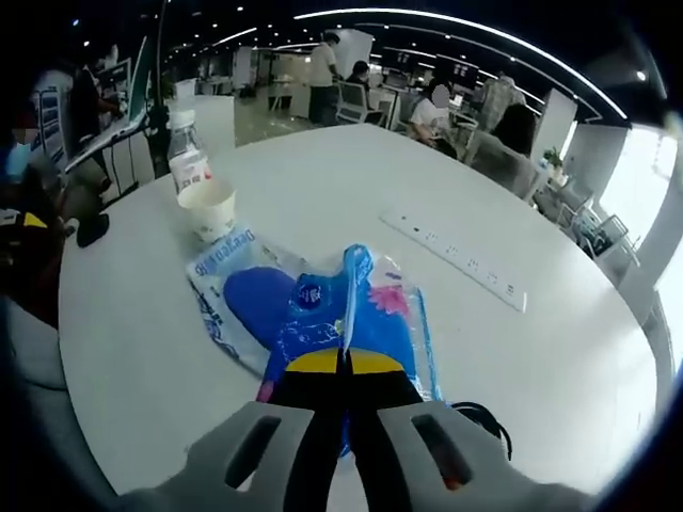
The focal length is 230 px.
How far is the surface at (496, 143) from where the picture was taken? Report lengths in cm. About 83.8 cm.
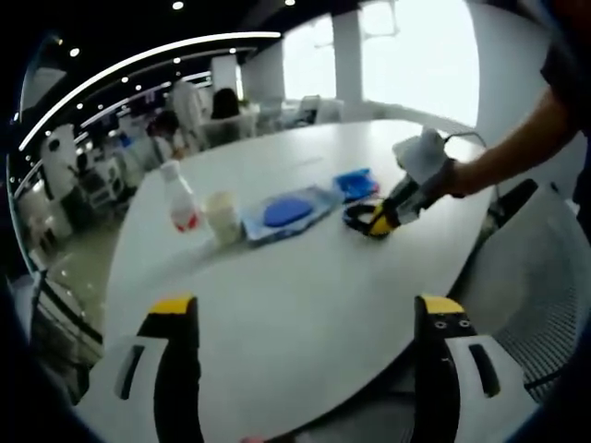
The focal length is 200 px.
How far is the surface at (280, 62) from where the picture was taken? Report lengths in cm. About 356.0 cm.
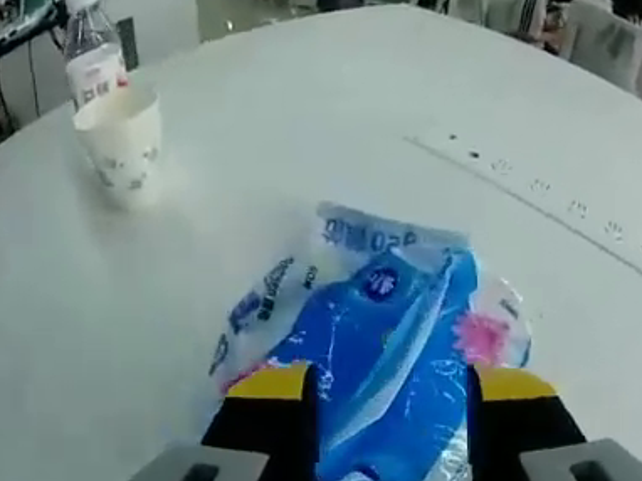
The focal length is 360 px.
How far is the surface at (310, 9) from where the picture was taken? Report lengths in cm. About 344.2 cm.
